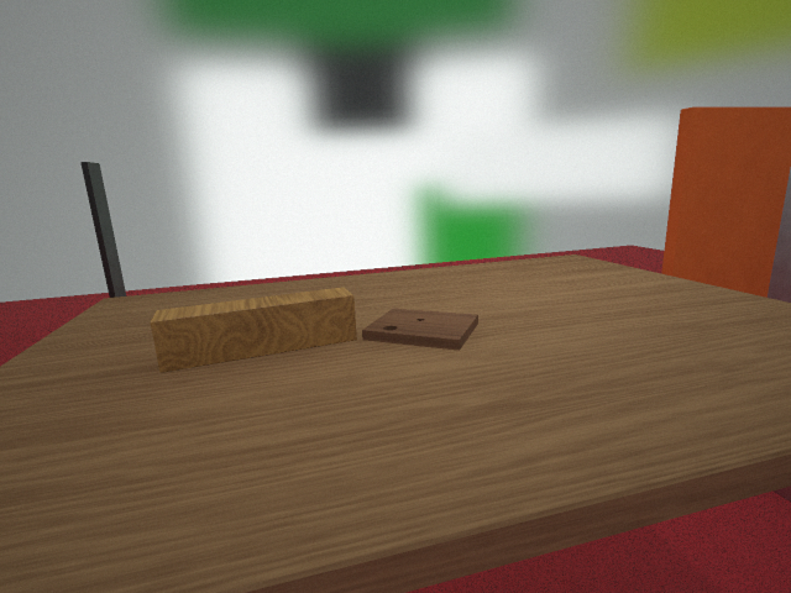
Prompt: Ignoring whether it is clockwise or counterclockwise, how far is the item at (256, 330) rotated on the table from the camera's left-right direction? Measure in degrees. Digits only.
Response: 21

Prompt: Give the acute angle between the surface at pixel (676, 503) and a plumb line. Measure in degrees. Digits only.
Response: 0

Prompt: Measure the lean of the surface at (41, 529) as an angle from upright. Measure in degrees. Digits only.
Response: 90

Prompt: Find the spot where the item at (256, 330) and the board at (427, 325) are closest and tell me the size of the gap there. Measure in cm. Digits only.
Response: 0.7

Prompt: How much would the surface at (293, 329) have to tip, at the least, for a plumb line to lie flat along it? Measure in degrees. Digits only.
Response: 0

